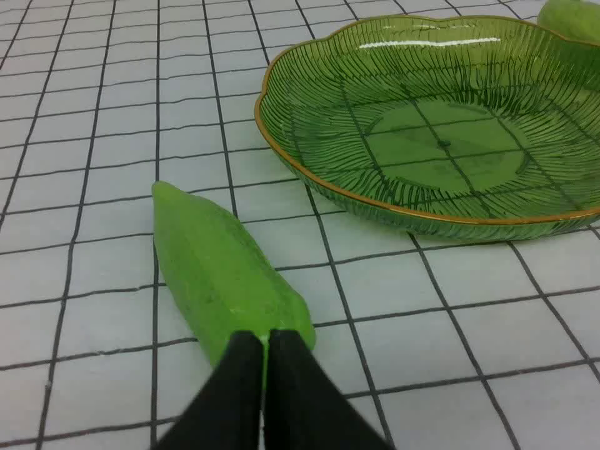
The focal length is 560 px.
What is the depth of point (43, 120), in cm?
43.5
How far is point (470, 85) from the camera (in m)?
0.420
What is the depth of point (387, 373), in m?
0.253
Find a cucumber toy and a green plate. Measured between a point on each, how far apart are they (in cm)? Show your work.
Cucumber toy: pixel (234, 295), depth ≈ 23.1 cm
Green plate: pixel (459, 124), depth ≈ 39.9 cm
Gap across the image ≈ 18.4 cm
Depth gap = 39.9 - 23.1 = 16.8 cm
Distance = √(gap across the image² + depth gap²) = √(18.4² + 16.8²) = 24.9 cm
